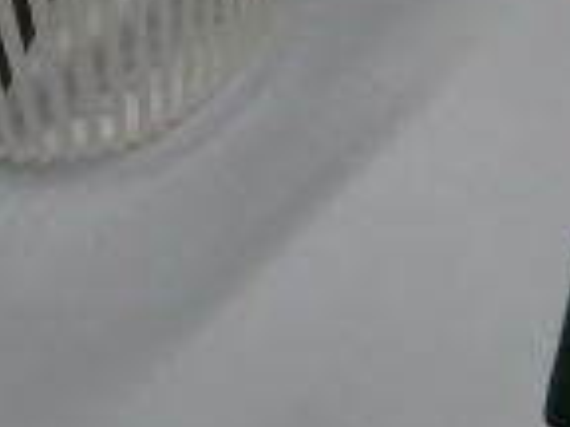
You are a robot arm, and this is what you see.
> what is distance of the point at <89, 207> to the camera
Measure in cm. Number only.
22.3
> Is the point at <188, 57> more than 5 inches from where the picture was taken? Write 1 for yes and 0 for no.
1
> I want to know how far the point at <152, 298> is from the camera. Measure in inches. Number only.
8.3
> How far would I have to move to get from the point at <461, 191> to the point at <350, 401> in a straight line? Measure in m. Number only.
0.067
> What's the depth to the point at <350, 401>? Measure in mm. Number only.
203
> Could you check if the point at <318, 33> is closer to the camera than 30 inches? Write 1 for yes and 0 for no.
1
